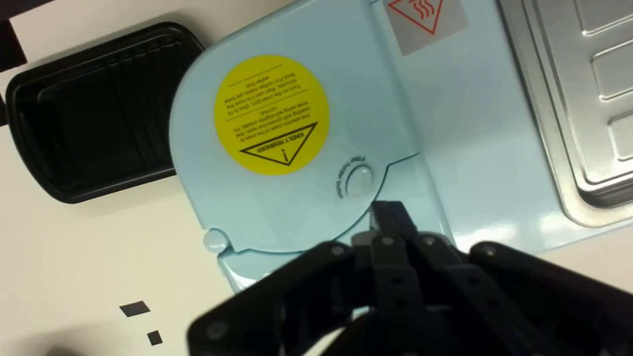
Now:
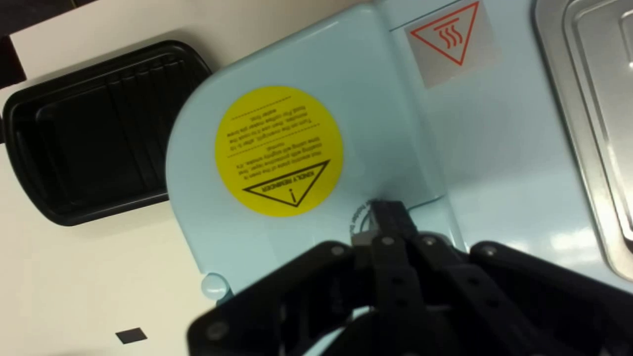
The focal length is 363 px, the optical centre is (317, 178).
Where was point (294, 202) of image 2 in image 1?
[287, 162]
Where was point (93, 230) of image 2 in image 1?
[96, 207]
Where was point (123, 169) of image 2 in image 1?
[124, 149]
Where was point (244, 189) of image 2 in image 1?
[241, 150]
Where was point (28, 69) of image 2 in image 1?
[28, 52]
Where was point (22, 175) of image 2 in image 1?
[27, 155]
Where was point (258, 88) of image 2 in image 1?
[252, 57]
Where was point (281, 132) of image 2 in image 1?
[273, 97]
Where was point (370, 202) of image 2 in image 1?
[354, 160]
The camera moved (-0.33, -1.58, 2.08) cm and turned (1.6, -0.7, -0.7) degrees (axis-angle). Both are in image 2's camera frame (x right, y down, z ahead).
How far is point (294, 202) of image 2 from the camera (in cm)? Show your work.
Match in image 1: (287, 162)
Lens distortion: small
Without the rotation = (287, 162) rotated by (-1.6, 0.7, 0.7) degrees = (292, 172)
Disparity in y = 172 - 202 = -30 px
Pixels from centre = 172 - 178 = -6 px
Depth = (focal length * move down - pixels from centre * move ahead) / disparity = (363 * (-1.58) - (-6) * 2.08) / (-30) = (-573.54 - (-12.48)) / (-30) = -561.06 / (-30) = 18.7 cm
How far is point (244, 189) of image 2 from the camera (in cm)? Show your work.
Match in image 1: (241, 150)
Lens distortion: small
Without the rotation = (241, 150) rotated by (-1.6, 0.7, 0.7) degrees = (246, 159)
Disparity in y = 159 - 189 = -30 px
Pixels from centre = 159 - 178 = -19 px
Depth = (focal length * move down - pixels from centre * move ahead) / disparity = (363 * (-1.58) - (-19) * 2.08) / (-30) = (-573.54 - (-39.52)) / (-30) = -534.02 / (-30) = 17.8 cm
